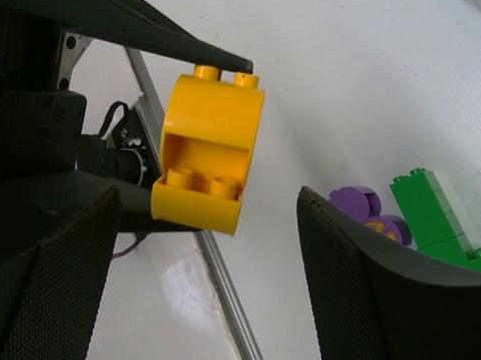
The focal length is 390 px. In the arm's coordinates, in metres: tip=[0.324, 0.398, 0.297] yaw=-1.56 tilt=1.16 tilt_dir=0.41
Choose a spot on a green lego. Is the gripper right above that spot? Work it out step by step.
Green lego: at (435, 214)
Going straight down, the gripper lands at: (208, 193)
Gap right in the image ≈ 0.021 m
Gap up in the image ≈ -0.014 m
Image right, in the arm's axes = (cos(yaw), sin(yaw)) = (cos(-1.56), sin(-1.56)) = (0.011, -1.000)
Image up, in the arm's axes = (-sin(yaw), cos(yaw)) = (1.000, 0.011)
Move = gap right * image right + gap up * image up = 0.021 * (0.011, -1.000) + (-0.014) * (1.000, 0.011) = (-0.014, -0.021) m
Goal = tip + move = (0.324, 0.398) + (-0.014, -0.021) = (0.310, 0.377) m
Length of the move = sqrt((-0.014)^2 + (-0.021)^2) = 0.025 m
Lined up (within 0.02 m)? 0.025 >= 0.02, so no
